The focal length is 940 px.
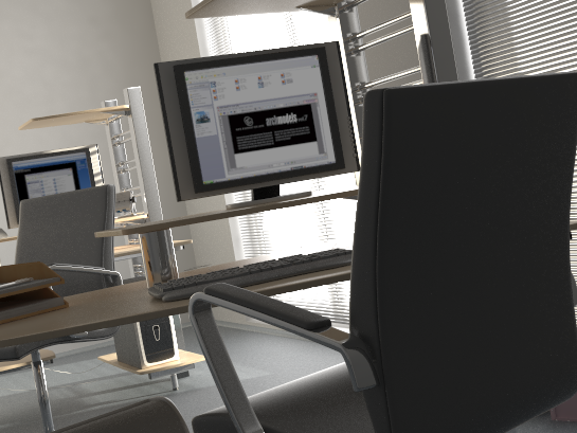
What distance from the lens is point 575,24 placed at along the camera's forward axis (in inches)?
128

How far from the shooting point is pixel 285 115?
260 centimetres

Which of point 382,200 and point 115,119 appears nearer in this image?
point 382,200

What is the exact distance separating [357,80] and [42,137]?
421 cm

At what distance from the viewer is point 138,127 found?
16.5 ft

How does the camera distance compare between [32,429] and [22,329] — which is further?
[32,429]

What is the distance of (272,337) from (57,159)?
5.65 ft

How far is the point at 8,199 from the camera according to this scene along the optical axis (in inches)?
198

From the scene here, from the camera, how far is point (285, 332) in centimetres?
580

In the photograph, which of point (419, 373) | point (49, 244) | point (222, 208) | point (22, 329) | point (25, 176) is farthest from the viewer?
point (222, 208)

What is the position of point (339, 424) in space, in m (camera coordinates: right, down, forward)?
(0.09, 0.35, 1.60)

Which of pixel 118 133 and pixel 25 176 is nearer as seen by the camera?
pixel 25 176

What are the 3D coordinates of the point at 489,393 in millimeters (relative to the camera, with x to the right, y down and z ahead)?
(323, 284, 1496)

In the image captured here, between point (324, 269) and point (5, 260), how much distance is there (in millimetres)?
4905

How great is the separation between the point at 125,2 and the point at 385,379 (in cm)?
604

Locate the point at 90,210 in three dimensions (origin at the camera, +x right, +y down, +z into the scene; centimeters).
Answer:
(-79, -3, 388)

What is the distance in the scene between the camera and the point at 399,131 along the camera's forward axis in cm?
130

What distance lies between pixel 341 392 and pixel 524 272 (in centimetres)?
42

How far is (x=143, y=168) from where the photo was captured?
504cm

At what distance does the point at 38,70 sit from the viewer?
6.69 m

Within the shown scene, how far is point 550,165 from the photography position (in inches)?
61.3

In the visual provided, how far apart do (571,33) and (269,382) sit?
2224mm

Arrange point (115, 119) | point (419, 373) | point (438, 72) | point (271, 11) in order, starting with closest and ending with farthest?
point (419, 373) < point (438, 72) < point (271, 11) < point (115, 119)
